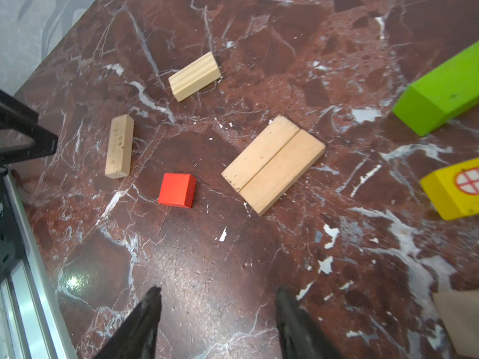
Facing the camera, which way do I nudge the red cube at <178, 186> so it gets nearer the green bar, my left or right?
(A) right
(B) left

B

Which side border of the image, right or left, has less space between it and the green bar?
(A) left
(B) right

B

